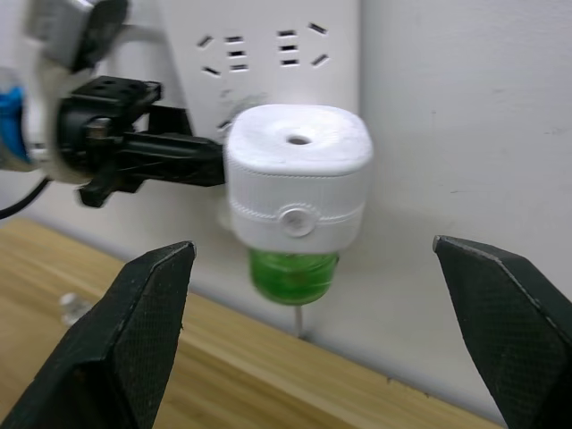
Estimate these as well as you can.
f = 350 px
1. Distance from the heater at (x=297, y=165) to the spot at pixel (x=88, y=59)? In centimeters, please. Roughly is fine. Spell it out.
thirteen centimetres
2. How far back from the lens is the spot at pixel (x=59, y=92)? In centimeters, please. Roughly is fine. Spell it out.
seventeen centimetres
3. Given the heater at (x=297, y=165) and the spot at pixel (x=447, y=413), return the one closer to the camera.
the heater at (x=297, y=165)
